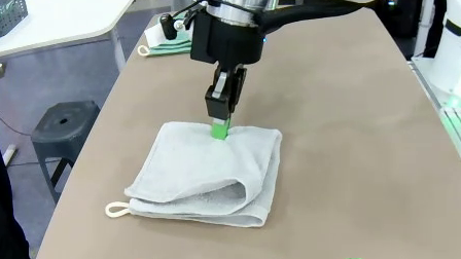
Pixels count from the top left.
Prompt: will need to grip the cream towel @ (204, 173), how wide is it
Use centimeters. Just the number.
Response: 19.2

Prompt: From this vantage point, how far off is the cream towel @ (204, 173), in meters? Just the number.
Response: 0.512

